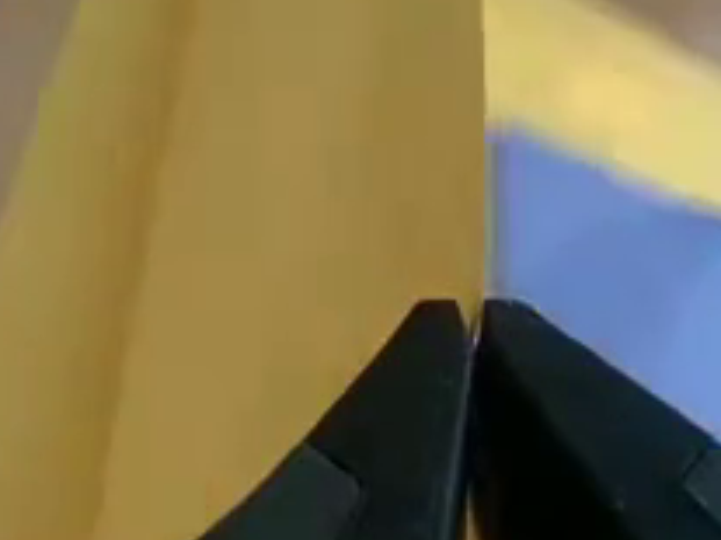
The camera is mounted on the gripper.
> Depth comparison between the surface at (639,207) and the surface at (419,405): which is farther?
The surface at (639,207).
> What depth would a depth sensor at the camera report for the surface at (8,245)? Measure in centimeters.
~19.9 centimetres.
> distance camera the surface at (137,81)
Measure in centimeters.
~23.0 centimetres.
> In terms of depth, which comes first from the camera: the surface at (687,175) or the surface at (249,538)?
The surface at (249,538).
> What's the camera depth reading for the surface at (555,311)? Measure in centimeters.
~26.6 centimetres.
> Distance, the surface at (687,175) to the surface at (249,538)? Measure in centimeters.
~28.1 centimetres.
> How far does the surface at (137,81) sit from the surface at (555,311)? Measure in centimeters.
~11.0 centimetres.
